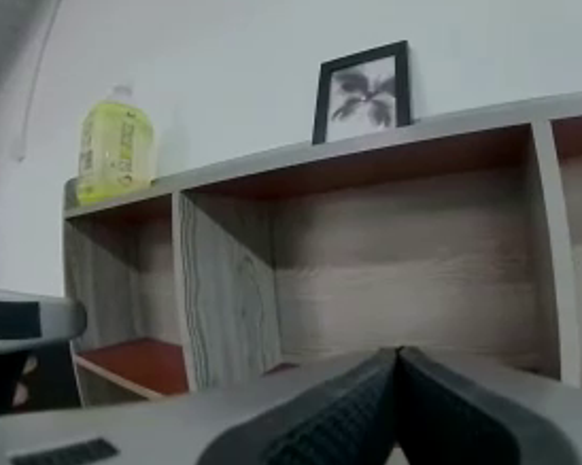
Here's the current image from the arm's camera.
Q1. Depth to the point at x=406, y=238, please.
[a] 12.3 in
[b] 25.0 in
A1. a

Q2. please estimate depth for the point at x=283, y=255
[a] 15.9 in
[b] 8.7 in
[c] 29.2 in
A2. a

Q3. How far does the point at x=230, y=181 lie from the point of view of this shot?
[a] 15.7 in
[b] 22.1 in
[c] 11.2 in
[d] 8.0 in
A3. c

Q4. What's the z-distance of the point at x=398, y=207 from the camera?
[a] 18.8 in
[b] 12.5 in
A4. b

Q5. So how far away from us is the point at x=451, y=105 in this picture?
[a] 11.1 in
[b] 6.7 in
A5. a

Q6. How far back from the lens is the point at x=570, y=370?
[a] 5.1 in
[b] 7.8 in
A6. a

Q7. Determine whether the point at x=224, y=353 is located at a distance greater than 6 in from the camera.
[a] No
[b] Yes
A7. b

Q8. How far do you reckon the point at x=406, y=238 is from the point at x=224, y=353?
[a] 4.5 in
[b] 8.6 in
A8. b

